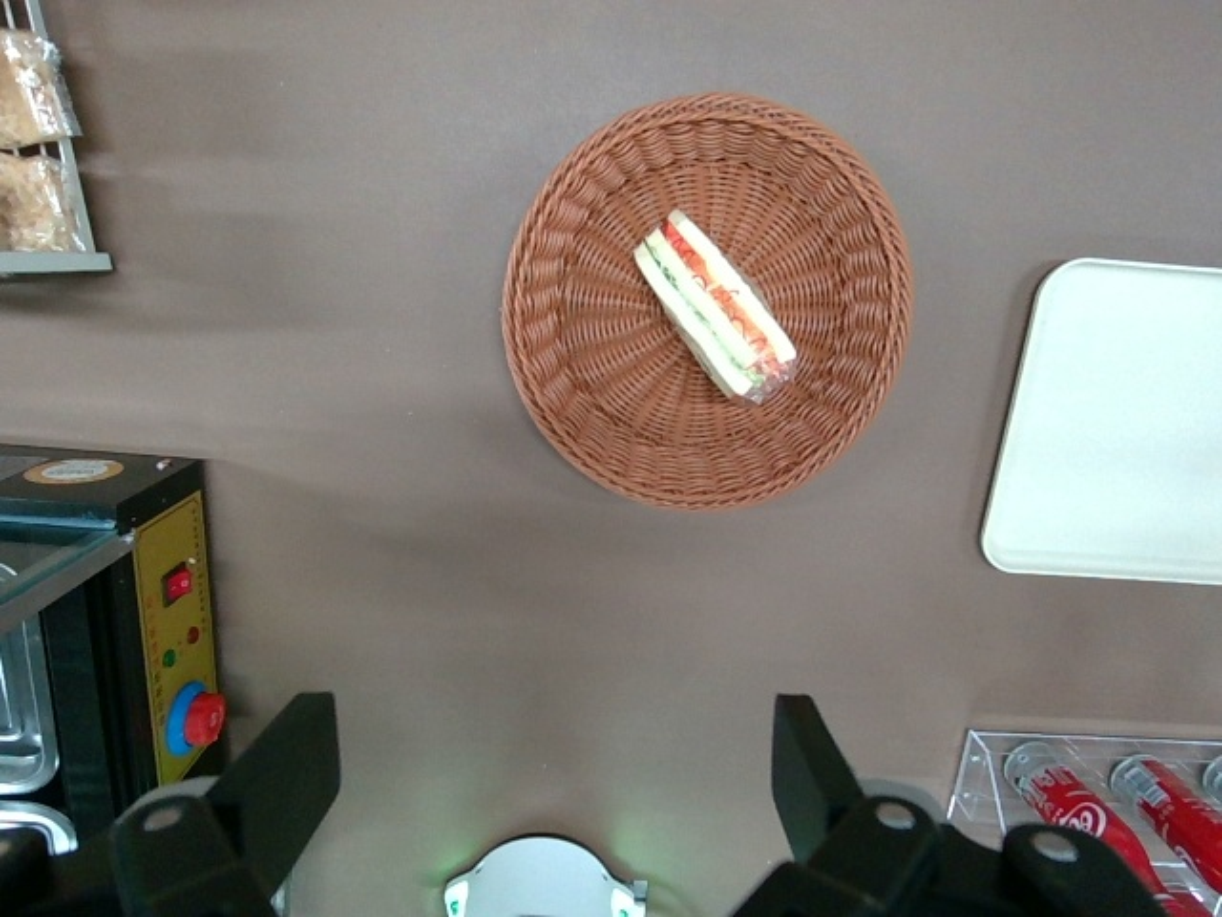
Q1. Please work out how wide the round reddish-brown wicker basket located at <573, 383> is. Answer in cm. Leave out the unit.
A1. 29.3

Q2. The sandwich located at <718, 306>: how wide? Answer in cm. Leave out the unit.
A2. 5.5

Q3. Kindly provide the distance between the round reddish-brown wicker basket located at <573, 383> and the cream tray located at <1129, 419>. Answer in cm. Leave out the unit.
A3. 46.4

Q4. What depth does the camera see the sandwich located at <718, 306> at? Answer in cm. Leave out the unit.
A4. 49.0

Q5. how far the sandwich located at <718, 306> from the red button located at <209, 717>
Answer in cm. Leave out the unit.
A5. 51.7

